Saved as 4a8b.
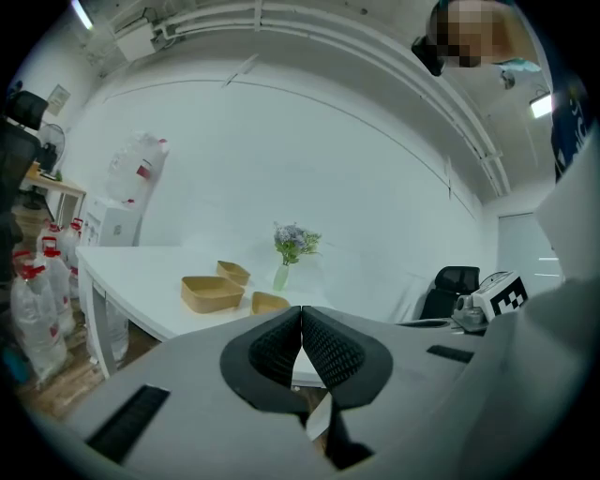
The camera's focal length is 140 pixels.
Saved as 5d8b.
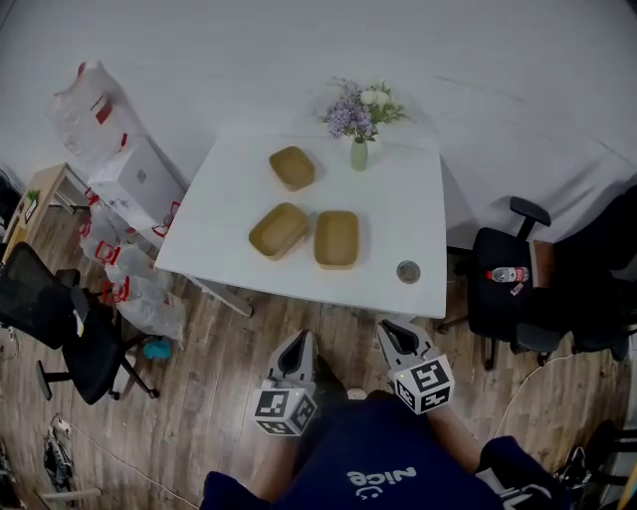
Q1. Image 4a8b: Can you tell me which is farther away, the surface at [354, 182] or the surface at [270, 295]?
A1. surface at [354, 182]

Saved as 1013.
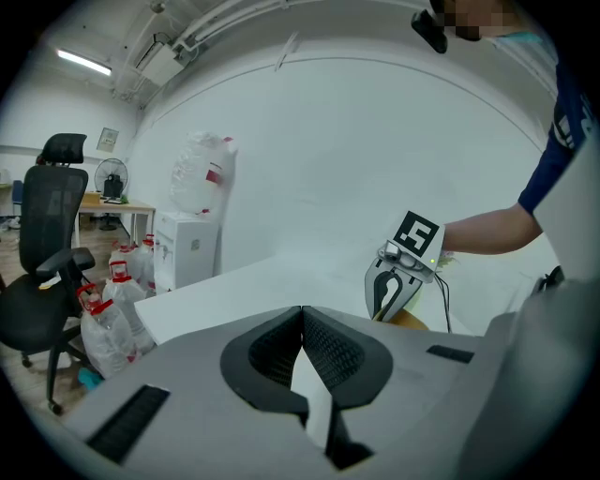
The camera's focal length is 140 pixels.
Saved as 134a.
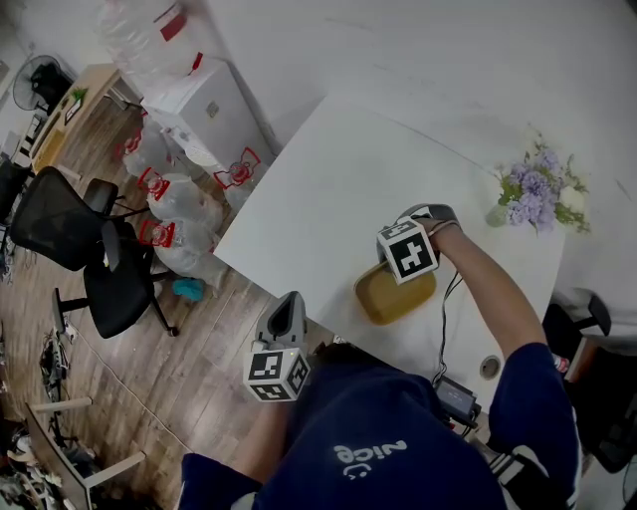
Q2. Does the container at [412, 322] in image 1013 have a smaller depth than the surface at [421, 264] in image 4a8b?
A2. yes

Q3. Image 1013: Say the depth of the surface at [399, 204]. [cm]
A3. 55

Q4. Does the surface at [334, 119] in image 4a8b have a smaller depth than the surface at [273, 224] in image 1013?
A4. no

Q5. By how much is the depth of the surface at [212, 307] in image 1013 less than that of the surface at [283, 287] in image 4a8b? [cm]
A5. 48

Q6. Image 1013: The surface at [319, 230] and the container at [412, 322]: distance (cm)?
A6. 52

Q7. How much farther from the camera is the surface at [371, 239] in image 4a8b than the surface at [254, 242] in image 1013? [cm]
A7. 15

